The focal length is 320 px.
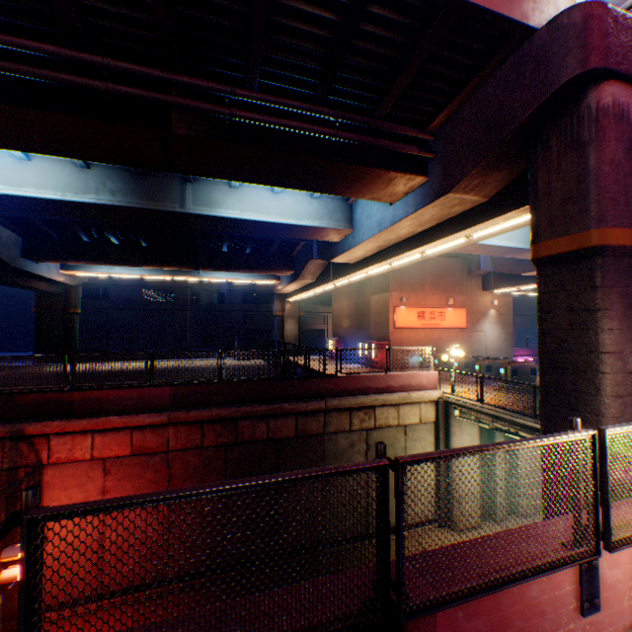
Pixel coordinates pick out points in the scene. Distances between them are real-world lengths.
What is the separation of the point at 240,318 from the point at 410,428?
3374 cm

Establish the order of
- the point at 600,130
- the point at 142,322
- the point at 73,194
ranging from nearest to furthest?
1. the point at 600,130
2. the point at 73,194
3. the point at 142,322

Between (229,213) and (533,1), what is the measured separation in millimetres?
10626

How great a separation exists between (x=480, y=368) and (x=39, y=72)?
21589 millimetres

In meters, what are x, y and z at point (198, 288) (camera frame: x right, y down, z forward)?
(-16.34, -3.79, 44.12)

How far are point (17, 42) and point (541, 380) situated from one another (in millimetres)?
12831

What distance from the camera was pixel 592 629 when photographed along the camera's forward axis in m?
3.21

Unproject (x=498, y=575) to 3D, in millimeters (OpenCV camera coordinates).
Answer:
(1530, 2177, 2654)

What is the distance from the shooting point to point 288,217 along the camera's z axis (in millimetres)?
13852

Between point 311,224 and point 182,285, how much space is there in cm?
3329

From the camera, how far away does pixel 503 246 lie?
58.1 feet

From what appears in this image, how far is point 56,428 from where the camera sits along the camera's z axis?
34.1 ft

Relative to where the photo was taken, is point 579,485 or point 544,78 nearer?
point 579,485

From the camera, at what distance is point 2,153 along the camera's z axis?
1079 centimetres

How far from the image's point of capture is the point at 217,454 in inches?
478

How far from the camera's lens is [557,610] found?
3076mm

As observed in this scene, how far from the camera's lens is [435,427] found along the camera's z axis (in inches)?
596

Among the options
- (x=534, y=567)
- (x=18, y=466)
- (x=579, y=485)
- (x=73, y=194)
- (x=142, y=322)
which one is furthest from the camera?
(x=142, y=322)

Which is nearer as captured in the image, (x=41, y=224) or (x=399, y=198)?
(x=399, y=198)

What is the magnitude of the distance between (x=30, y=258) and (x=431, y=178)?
24.7 m

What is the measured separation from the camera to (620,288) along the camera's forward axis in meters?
5.89

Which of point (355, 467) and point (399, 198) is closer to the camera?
point (355, 467)

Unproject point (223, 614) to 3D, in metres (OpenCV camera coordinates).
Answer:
(-0.72, 2.33, 2.47)
